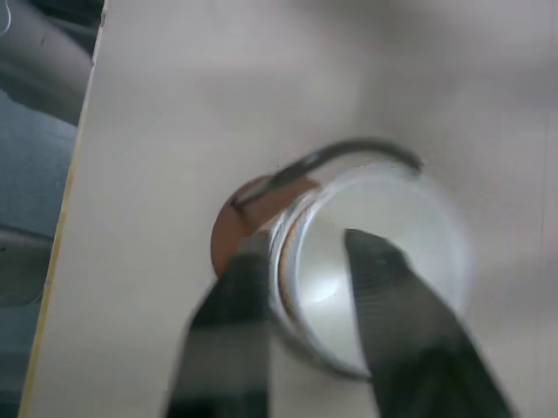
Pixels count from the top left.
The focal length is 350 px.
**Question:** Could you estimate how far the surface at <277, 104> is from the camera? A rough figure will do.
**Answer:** approximately 26 cm

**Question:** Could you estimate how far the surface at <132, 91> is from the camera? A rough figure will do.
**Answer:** approximately 24 cm

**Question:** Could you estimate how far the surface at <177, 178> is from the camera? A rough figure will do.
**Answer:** approximately 24 cm

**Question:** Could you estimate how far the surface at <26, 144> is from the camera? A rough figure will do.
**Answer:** approximately 94 cm

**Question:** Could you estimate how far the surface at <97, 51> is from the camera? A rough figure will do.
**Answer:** approximately 24 cm

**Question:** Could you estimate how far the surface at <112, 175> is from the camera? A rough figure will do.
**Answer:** approximately 23 cm

